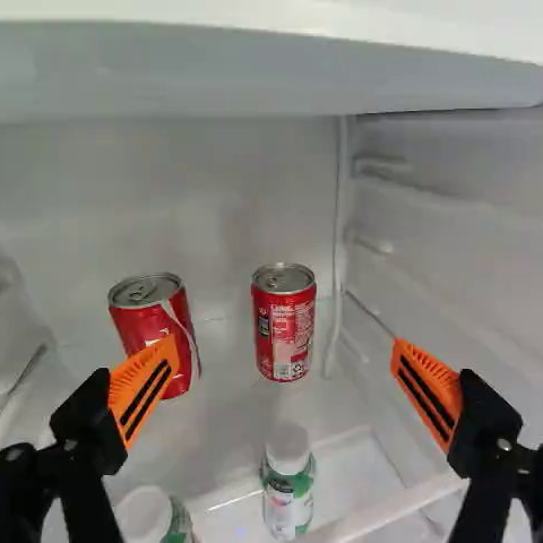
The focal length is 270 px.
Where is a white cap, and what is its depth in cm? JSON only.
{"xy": [289, 444], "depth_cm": 25.0}
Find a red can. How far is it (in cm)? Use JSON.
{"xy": [147, 306], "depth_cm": 20.1}
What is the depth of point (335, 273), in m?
0.405
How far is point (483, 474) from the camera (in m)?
0.092
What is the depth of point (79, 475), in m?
0.091
